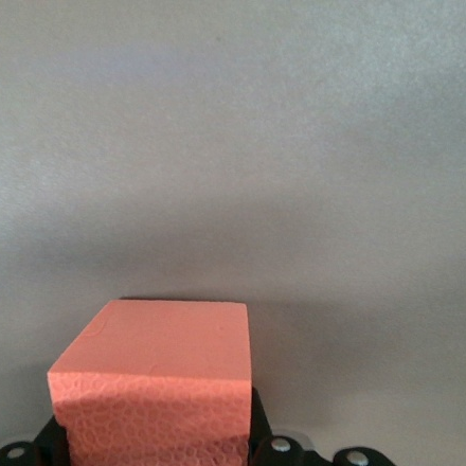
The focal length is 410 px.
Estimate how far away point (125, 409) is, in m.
0.121
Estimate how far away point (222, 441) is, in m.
0.121
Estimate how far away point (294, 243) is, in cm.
16.6
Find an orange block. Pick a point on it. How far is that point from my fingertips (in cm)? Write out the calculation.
Where the fingertips would meet: at (164, 405), depth ≈ 16.4 cm
Orange block: at (151, 386), depth ≈ 11.8 cm
Forward = object depth − fingertip depth = 11.8 − 16.4 = -4.6 cm
Right of the fingertips ≈ 0.0 cm
Down from the fingertips ≈ -2.2 cm
Total distance = √(forward² + right² + down²) = √((-4.6)² + 0.0² + (-2.2)²) = 5.1 cm
